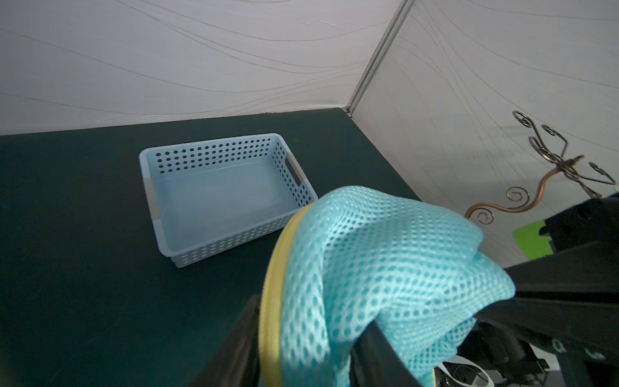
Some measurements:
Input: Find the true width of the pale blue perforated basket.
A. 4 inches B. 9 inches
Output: B
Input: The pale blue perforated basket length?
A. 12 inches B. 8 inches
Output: A
